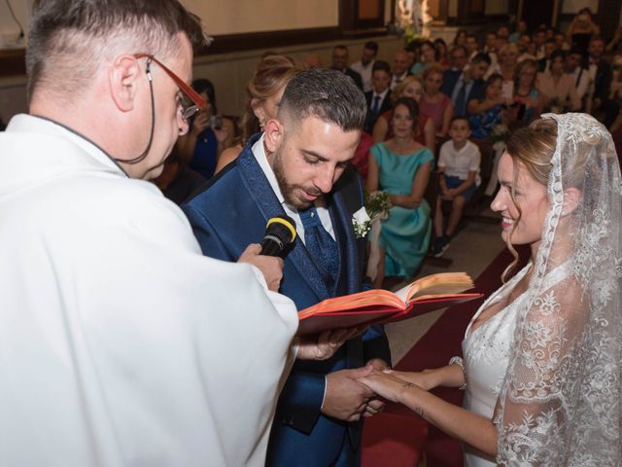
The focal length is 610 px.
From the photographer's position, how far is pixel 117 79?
47.9 inches

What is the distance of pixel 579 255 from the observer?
1.84 meters

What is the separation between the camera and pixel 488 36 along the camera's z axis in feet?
42.1

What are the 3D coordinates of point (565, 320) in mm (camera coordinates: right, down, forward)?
(738, 253, 1768)

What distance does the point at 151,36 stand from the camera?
4.13 ft

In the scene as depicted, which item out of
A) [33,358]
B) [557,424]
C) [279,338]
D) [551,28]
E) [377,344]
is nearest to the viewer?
[33,358]

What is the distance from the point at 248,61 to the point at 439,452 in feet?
22.9

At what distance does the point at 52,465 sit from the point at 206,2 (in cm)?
781

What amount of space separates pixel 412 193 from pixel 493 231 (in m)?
1.88

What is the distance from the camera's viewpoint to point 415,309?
175 centimetres

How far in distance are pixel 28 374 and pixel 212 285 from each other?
359 millimetres

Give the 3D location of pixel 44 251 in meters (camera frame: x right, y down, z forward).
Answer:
(-0.47, 0.03, 1.08)

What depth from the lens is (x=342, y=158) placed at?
2074 mm

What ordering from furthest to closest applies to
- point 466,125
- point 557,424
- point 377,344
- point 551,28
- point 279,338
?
1. point 551,28
2. point 466,125
3. point 377,344
4. point 557,424
5. point 279,338

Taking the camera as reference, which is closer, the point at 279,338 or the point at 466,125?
the point at 279,338

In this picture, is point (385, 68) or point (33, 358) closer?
point (33, 358)

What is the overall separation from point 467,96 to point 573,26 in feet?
28.7

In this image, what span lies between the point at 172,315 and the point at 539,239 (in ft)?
4.58

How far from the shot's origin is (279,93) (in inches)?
133

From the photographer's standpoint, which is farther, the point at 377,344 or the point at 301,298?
the point at 377,344

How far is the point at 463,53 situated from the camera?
10188 millimetres

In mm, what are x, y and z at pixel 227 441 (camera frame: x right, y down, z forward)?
(-174, 435, 1276)

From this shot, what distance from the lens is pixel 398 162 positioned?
605cm
